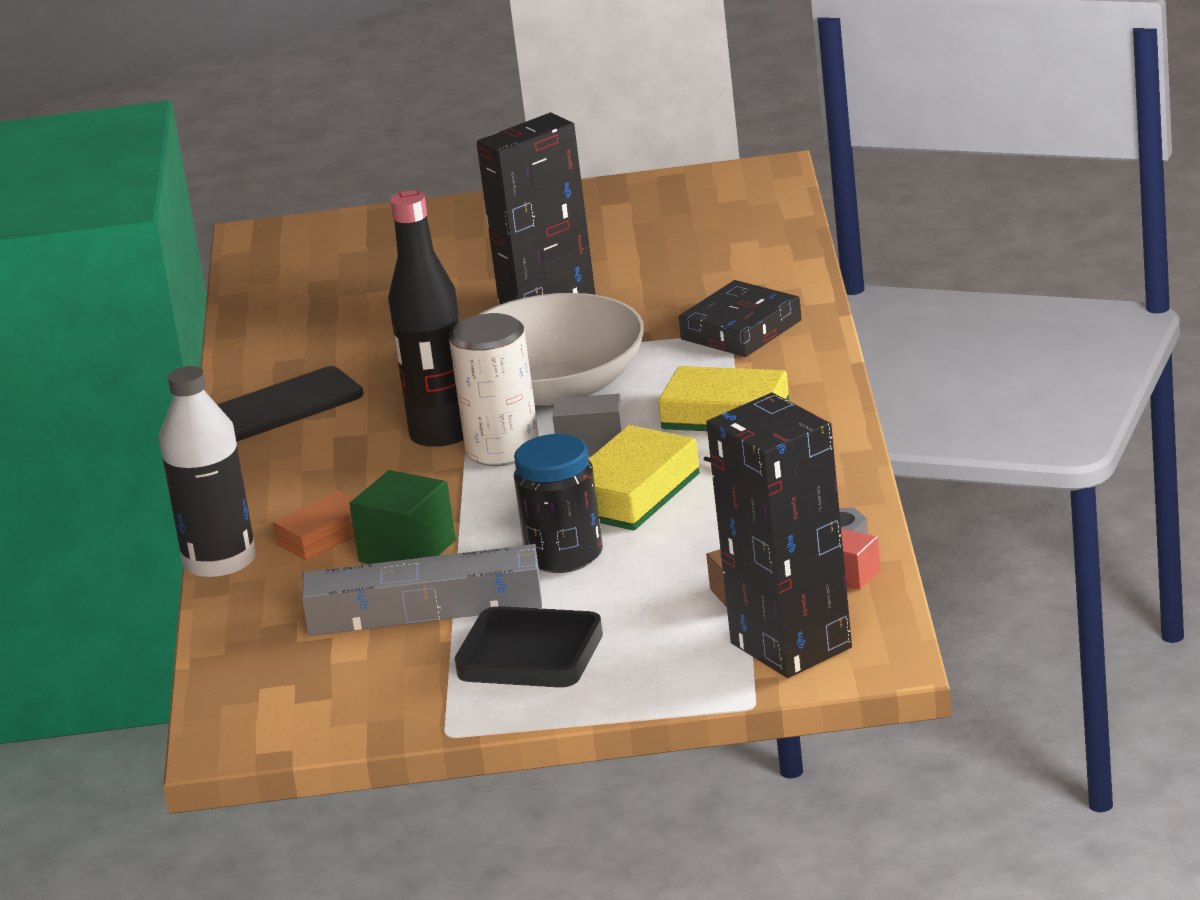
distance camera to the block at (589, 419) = 3.3 metres.
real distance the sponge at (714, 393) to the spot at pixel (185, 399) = 0.5 metres.
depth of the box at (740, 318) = 3.4 metres.
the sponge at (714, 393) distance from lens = 3.3 metres.
